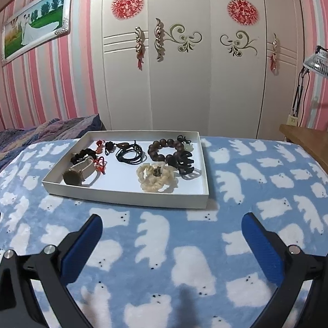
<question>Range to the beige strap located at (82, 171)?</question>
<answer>31.1cm</answer>
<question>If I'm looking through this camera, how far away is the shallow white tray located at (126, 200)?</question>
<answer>27.4cm</answer>
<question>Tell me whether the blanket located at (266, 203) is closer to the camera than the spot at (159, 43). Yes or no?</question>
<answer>yes</answer>
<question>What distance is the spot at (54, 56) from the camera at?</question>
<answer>133.3cm</answer>
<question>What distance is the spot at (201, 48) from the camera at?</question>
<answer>87.7cm</answer>
